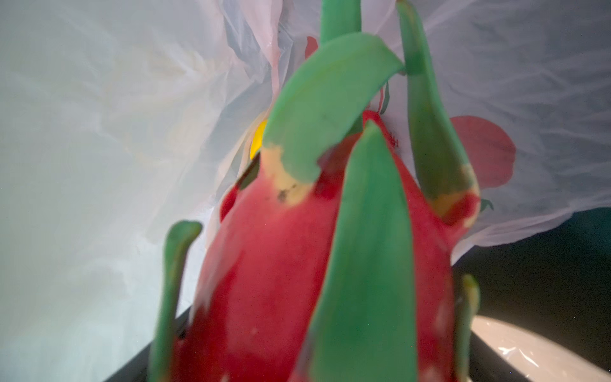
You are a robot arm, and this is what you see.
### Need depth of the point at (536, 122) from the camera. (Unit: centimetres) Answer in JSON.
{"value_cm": 13.6}

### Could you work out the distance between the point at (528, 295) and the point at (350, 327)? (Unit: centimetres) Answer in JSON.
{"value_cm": 16.5}

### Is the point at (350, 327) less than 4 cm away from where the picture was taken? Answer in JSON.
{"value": false}

